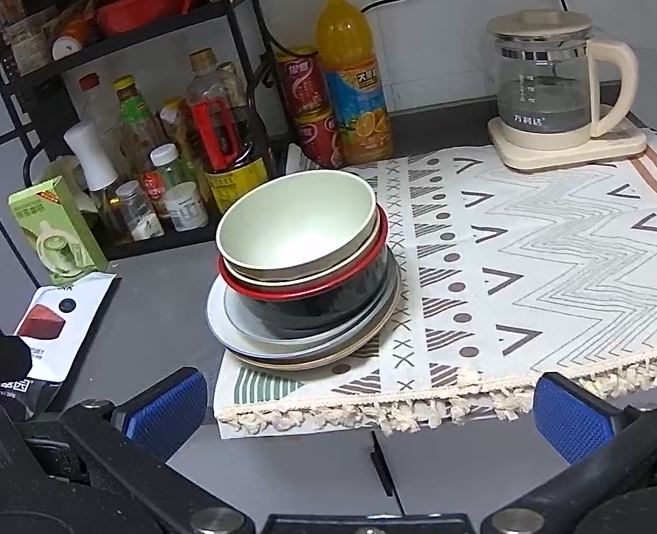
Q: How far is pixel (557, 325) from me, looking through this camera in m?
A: 0.448 metres
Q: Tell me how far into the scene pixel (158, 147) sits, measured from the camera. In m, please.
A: 0.693 metres
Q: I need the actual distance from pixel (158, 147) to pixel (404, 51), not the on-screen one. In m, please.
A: 0.405 metres
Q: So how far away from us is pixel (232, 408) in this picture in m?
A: 0.473 metres
